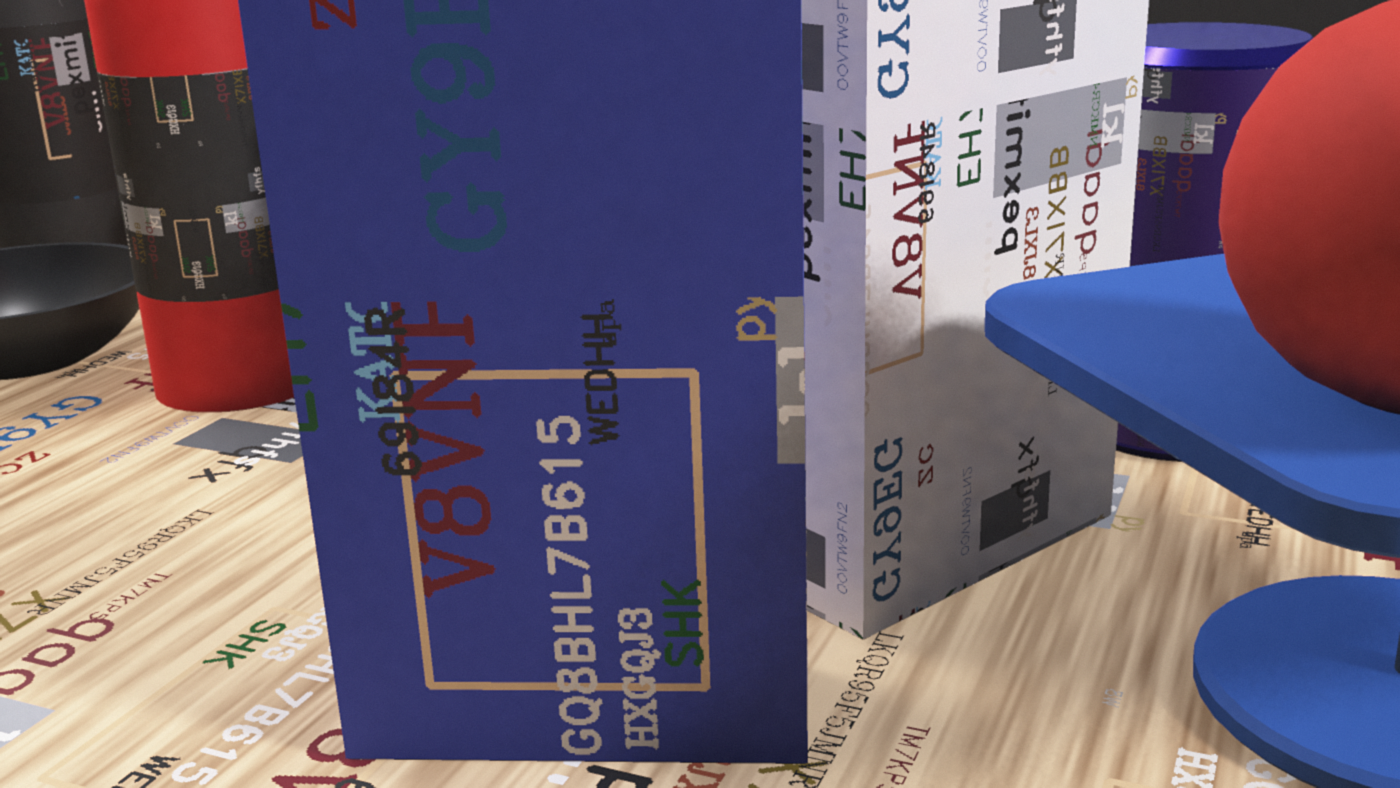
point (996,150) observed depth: 0.336m.
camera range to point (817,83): 0.315m.
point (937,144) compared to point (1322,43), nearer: Point (1322,43).
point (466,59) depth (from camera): 0.258m.
